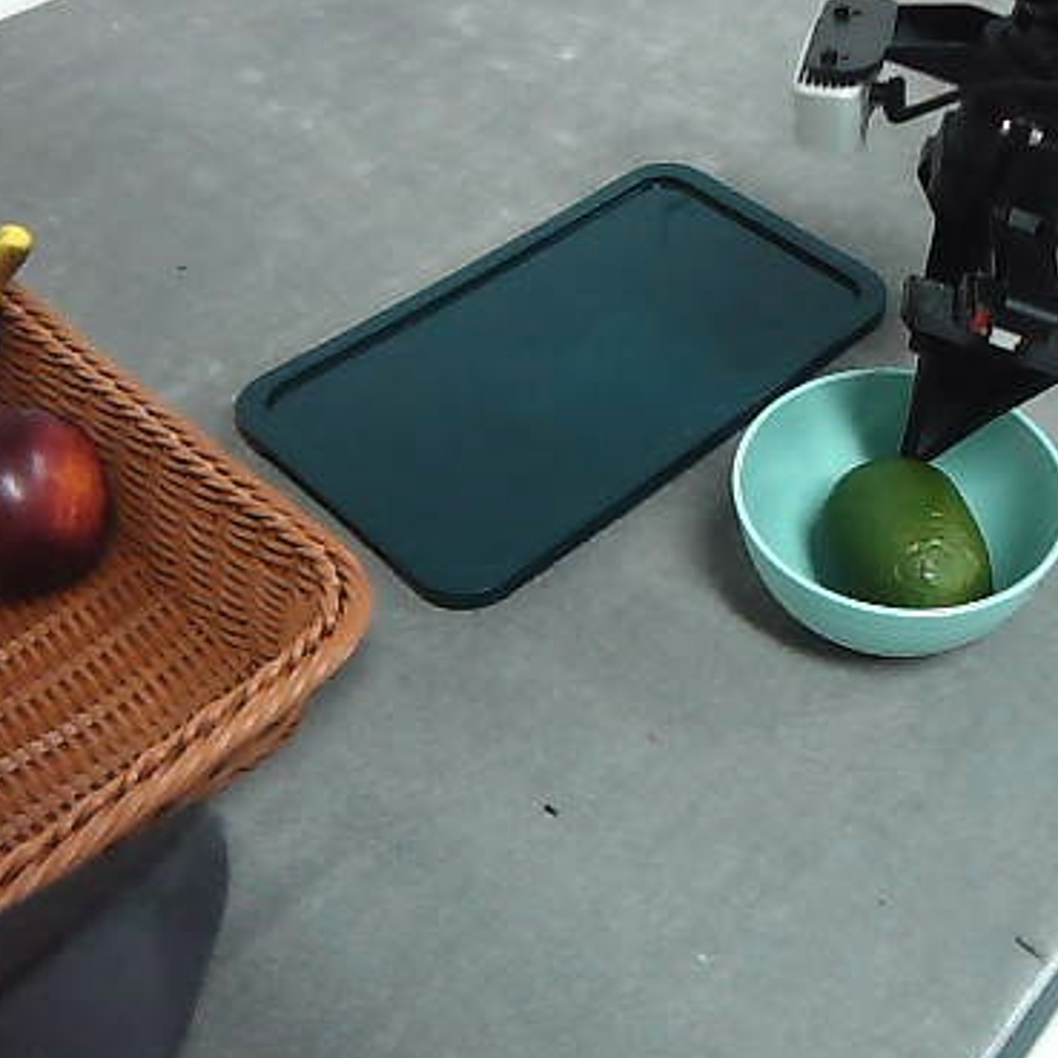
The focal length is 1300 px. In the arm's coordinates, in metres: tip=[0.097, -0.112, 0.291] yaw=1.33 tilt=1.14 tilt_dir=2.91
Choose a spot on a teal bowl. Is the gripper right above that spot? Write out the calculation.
Teal bowl: pixel (778, 445)
Where the gripper would land: below the image
Gap right in the image ≈ 0.017 m
Gap up in the image ≈ 0.301 m
Image right, in the arm's axes = (cos(yaw), sin(yaw)) = (cos(1.33), sin(1.33)) = (0.238, 0.971)
Image up, in the arm's axes = (-sin(yaw), cos(yaw)) = (-0.971, 0.238)
Move = gap right · image right + gap up · image up = 0.017 · (0.238, 0.971) + 0.301 · (-0.971, 0.238) = (-0.288, 0.088) m
New position = tip + move = (0.097, -0.112) + (-0.288, 0.088) = (-0.191, -0.024) m
Distance to move = √((-0.288)² + 0.088²) = 0.301 m
Lined up (within 0.02 m)? 0.301 ≥ 0.02, so no
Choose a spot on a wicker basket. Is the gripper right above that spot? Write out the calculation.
Wicker basket: pixel (121, 663)
Where the gripper would land: below the image
Gap right in the image ≈ -0.217 m
Gap up in the image ≈ 0.225 m
Image right, in the arm's axes = (cos(yaw), sin(yaw)) = (cos(1.33), sin(1.33)) = (0.238, 0.971)
Image up, in the arm's axes = (-sin(yaw), cos(yaw)) = (-0.971, 0.238)
Move = gap right · image right + gap up · image up = -0.217 · (0.238, 0.971) + 0.225 · (-0.971, 0.238) = (-0.270, -0.157) m
New position = tip + move = (0.097, -0.112) + (-0.270, -0.157) = (-0.173, -0.269) m
Distance to move = √((-0.270)² + (-0.157)²) = 0.312 m
Lined up (within 0.02 m)? 0.312 ≥ 0.02, so no
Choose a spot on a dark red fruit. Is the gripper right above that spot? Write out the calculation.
Dark red fruit: pixel (7, 500)
Where the gripper would land: below the image
Gap right in the image ≈ -0.245 m
Gap up in the image ≈ 0.251 m
Image right, in the arm's axes = (cos(yaw), sin(yaw)) = (cos(1.33), sin(1.33)) = (0.238, 0.971)
Image up, in the arm's axes = (-sin(yaw), cos(yaw)) = (-0.971, 0.238)
Move = gap right · image right + gap up · image up = -0.245 · (0.238, 0.971) + 0.251 · (-0.971, 0.238) = (-0.302, -0.178) m
New position = tip + move = (0.097, -0.112) + (-0.302, -0.178) = (-0.205, -0.290) m
Distance to move = √((-0.302)² + (-0.178)²) = 0.351 m
Lined up (within 0.02 m)? 0.351 ≥ 0.02, so no
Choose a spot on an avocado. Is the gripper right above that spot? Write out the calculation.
Avocado: pixel (898, 534)
Where the gripper would land: below the image
Gap right in the image ≈ 0.058 m
Gap up in the image ≈ 0.253 m
Image right, in the arm's axes = (cos(yaw), sin(yaw)) = (cos(1.33), sin(1.33)) = (0.238, 0.971)
Image up, in the arm's axes = (-sin(yaw), cos(yaw)) = (-0.971, 0.238)
Move = gap right · image right + gap up · image up = 0.058 · (0.238, 0.971) + 0.253 · (-0.971, 0.238) = (-0.232, 0.117) m
New position = tip + move = (0.097, -0.112) + (-0.232, 0.117) = (-0.135, 0.005) m
Distance to move = √((-0.232)² + 0.117²) = 0.260 m
Lined up (within 0.02 m)? 0.260 ≥ 0.02, so no
